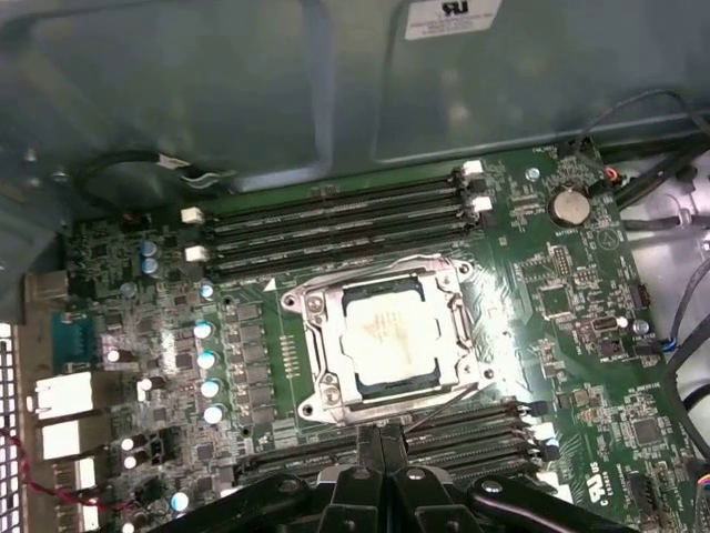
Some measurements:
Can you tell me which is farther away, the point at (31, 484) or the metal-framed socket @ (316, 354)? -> That would be the metal-framed socket @ (316, 354).
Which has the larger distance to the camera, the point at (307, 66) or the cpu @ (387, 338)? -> My answer is the cpu @ (387, 338).
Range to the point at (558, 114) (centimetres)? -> I'd estimate 22.5 centimetres.
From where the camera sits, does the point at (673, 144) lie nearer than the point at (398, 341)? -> No.
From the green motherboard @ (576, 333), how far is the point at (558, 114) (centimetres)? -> Roughly 11.5 centimetres.
